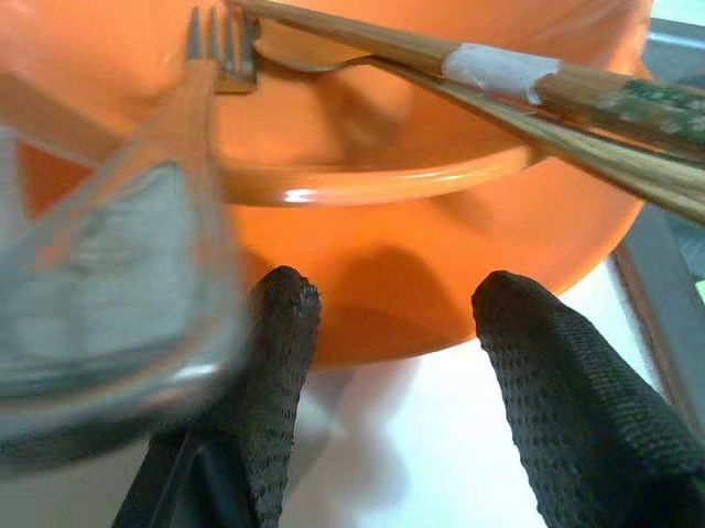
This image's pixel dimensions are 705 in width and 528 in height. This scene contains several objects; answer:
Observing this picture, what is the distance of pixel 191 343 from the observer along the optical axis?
0.248 ft

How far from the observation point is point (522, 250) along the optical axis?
0.132 metres

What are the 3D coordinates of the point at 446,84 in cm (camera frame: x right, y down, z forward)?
(2.0, -4.0, 9.8)

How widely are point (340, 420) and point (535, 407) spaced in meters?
0.055

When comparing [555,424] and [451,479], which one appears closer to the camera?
[555,424]

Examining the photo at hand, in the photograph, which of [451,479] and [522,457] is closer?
[522,457]

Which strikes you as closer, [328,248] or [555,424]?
[555,424]

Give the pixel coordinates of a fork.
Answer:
(208, 77)

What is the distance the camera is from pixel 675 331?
0.142 metres

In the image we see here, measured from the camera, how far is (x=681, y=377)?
0.436ft

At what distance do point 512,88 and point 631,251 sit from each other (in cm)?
9.7

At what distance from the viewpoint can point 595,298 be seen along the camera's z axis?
0.453 ft

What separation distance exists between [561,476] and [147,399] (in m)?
0.064

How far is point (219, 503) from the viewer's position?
0.061 meters

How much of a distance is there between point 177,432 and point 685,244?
0.572 ft

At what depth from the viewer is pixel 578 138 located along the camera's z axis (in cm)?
7.8

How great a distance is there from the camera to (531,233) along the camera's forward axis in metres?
0.135

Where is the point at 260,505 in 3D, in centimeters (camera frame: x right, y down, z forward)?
(-1.4, 3.5, 6.5)
